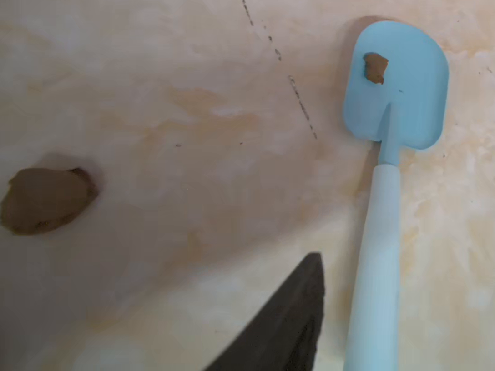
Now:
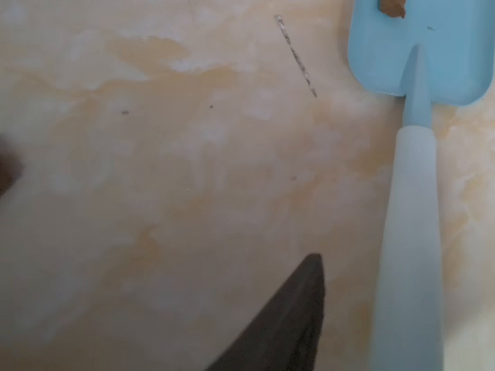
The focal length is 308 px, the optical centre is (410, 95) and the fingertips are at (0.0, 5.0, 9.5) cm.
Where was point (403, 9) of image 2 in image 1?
[382, 78]
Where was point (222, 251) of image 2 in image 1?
[247, 249]
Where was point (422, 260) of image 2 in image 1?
[388, 256]
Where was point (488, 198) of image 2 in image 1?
[434, 217]
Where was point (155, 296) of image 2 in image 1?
[200, 279]
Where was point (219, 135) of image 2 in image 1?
[246, 165]
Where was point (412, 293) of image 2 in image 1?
[381, 277]
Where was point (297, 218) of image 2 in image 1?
[301, 227]
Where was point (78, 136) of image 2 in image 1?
[144, 161]
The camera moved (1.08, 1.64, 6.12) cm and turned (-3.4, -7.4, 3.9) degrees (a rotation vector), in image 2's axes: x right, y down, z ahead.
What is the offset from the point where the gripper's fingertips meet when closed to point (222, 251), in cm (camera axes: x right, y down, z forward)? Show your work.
Same point in image 1: (247, 249)
Lens distortion: small
Without the rotation = (247, 249) rotated by (3.4, 7.4, -3.9) degrees = (308, 228)
Shift in x = 308 - 222 = 86 px
Pixels from centre = 308 - 410 = -102 px
Depth = (focal length * move right - pixels from centre * move ahead) / shift = (308 * 1.08 - (-102) * 6.12) / 86 = (332.64 - (-624.24)) / 86 = 956.88 / 86 = 11.1 cm
Right of the camera ≈ -6.8 cm
Down from the camera ≈ 5.3 cm
From the fingertips = (right, down, depth) - fingertips = (-6.8, 5.3, 11.1) - (0.0, 5.0, 9.5) = (-6.8, 0.3, 1.6) cm
Between the fingers? no
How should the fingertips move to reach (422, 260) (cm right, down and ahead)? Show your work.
Same point in image 1: (388, 256)
Lens distortion: small, but non-square pixels can throw off triangulation
Estimated depth ≈ 10.7 cm
Right of the camera ≈ 0.4 cm
Down from the camera ≈ 5.4 cm
From the fingertips = (right, down, depth) - fingertips = (0.4, 5.4, 10.7) - (0.0, 5.0, 9.5) = (0.4, 0.4, 1.2) cm
Between the fingers? maybe
